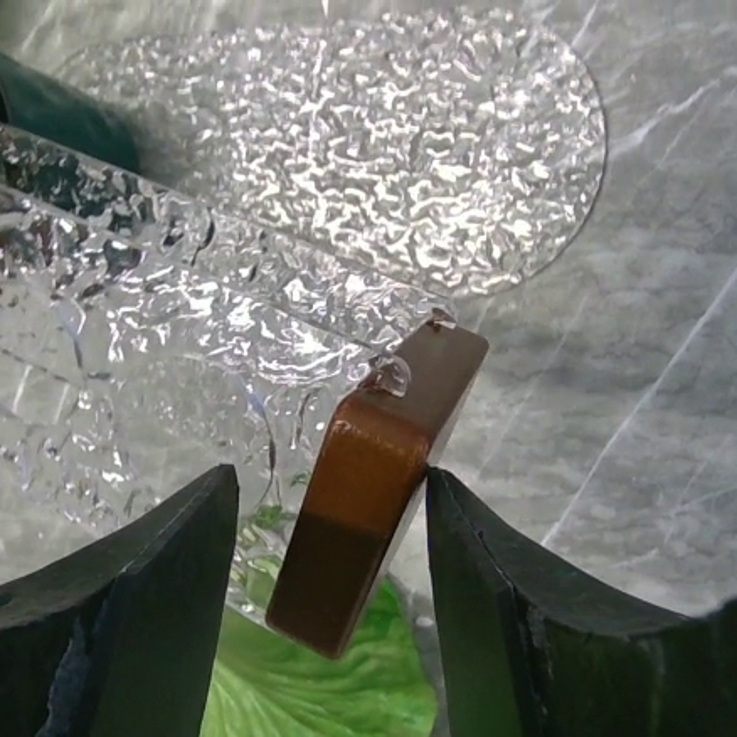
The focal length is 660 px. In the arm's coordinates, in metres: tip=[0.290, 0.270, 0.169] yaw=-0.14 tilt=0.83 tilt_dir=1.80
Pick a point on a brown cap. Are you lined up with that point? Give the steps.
Brown cap: pixel (382, 438)
Where the gripper would land if lowered vertically: (328, 482)
Gap right in the picture: about 0.020 m
Gap up in the picture: about 0.015 m
Picture right, in the arm's axes = (cos(yaw), sin(yaw)) = (cos(-0.14), sin(-0.14)) = (0.990, -0.140)
Picture up, in the arm's axes = (-sin(yaw), cos(yaw)) = (0.140, 0.990)
Move = gap right * picture right + gap up * picture up = 0.020 * (0.990, -0.140) + 0.015 * (0.140, 0.990) = (0.022, 0.012) m
New position = tip + move = (0.290, 0.270) + (0.022, 0.012) = (0.312, 0.282) m
Distance to move = sqrt(0.022^2 + 0.012^2) = 0.025 m
Lined up (within 0.02 m)? 0.025 >= 0.02, so no
